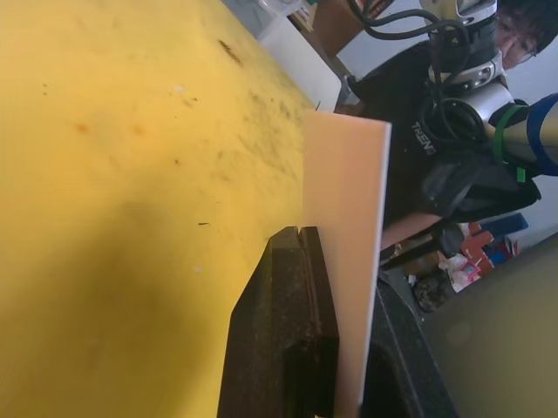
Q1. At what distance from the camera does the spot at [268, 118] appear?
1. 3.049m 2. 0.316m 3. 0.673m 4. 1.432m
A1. 2. 0.316m

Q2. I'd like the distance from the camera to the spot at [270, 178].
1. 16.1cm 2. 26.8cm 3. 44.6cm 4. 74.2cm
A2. 2. 26.8cm

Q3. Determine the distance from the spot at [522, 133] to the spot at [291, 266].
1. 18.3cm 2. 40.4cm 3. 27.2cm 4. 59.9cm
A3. 3. 27.2cm

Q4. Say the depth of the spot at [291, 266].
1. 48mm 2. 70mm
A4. 2. 70mm

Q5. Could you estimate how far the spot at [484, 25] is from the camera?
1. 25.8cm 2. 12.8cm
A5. 1. 25.8cm

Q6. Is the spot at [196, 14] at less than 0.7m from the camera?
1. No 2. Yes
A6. 2. Yes

